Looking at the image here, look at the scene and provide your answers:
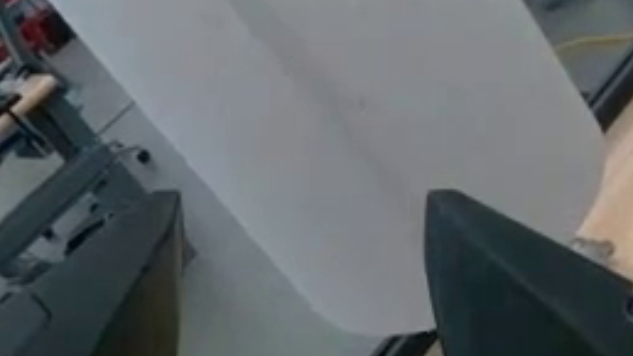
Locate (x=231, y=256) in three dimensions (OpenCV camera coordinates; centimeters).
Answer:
(-32.7, 29.2, 304.8)

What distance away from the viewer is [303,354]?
2.360 metres

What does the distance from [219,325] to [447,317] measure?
2.686 m

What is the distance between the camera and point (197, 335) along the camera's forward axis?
9.017 feet

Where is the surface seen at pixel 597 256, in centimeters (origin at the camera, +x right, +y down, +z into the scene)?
(19.0, 5.2, 57.3)

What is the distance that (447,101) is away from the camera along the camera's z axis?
0.285 m

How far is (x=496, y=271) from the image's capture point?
87 millimetres

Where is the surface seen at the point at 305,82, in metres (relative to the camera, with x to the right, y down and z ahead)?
(-0.004, -0.033, 0.271)

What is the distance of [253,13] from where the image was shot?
0.844ft

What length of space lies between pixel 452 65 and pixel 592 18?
2.637m

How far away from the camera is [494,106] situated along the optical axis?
11.67 inches

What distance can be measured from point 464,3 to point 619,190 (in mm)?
379

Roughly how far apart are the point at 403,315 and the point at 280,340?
2178 millimetres

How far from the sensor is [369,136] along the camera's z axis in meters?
0.282

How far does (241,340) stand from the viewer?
2586mm

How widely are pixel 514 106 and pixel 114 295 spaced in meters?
0.250

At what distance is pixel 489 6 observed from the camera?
29.7 centimetres

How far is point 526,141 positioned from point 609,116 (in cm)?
41.6
